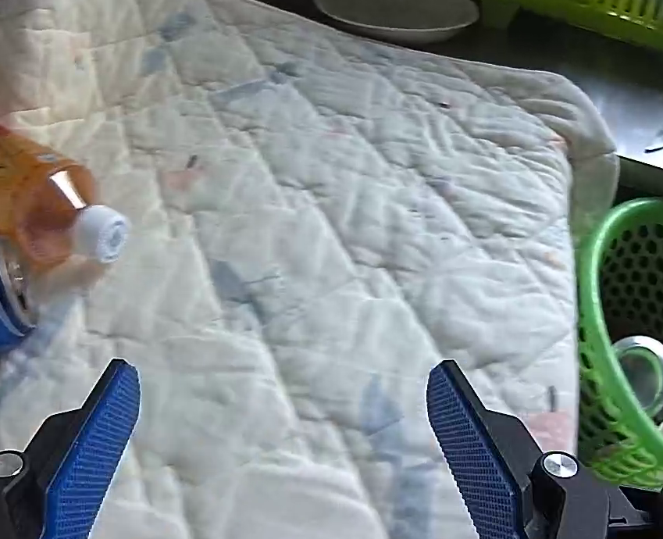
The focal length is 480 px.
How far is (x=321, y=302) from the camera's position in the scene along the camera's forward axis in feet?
0.826

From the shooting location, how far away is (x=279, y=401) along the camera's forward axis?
0.217 m

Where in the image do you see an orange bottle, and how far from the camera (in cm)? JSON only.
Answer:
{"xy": [7, 191], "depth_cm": 22.4}

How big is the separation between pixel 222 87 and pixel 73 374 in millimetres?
271

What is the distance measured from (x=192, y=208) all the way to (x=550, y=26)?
519mm

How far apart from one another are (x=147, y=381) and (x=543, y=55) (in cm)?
50.5

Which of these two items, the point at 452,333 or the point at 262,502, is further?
the point at 452,333

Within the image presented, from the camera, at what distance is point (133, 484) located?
0.187 metres

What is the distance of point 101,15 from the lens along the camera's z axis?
1.188 ft

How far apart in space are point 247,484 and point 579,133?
34.9 centimetres

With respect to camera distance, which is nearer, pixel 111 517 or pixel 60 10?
pixel 111 517

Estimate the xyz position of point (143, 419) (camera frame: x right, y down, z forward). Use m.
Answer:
(-0.087, 0.072, 0.208)

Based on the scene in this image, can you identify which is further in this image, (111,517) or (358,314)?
(358,314)

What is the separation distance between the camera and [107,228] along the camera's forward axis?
9.38 inches

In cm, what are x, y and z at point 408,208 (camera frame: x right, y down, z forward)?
(4.8, -3.7, 29.4)

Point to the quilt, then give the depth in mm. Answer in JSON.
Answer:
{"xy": [280, 176], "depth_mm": 314}

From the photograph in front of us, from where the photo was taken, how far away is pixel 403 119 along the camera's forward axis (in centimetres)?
35.5

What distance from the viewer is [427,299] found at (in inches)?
9.99

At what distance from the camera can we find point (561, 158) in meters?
0.337

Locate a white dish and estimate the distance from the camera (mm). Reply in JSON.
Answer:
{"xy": [397, 8], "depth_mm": 518}
